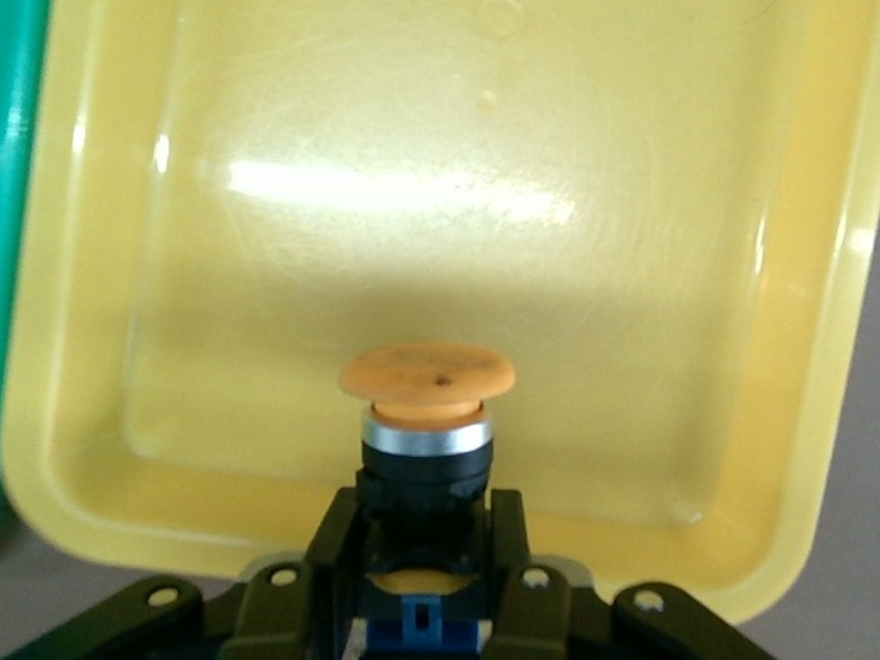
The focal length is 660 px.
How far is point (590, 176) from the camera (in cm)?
23.6
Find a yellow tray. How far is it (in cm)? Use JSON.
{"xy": [567, 127], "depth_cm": 23.4}
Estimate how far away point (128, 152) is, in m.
0.213
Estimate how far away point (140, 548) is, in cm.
20.6
